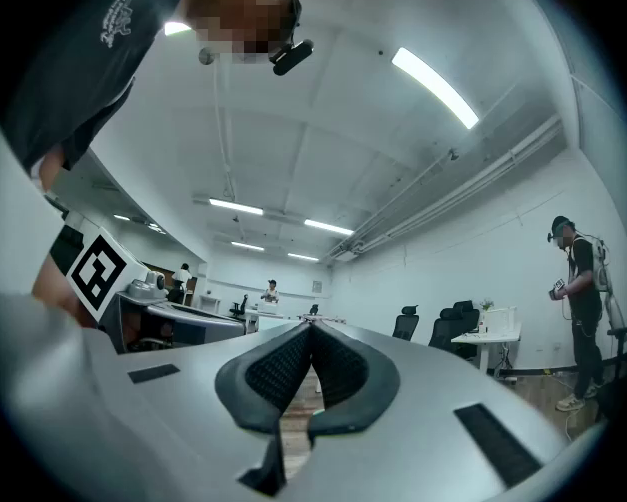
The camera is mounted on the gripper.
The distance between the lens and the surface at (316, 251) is 6.05 metres.
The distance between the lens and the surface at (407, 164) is 2.47 metres.
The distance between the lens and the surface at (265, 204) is 4.05 metres.
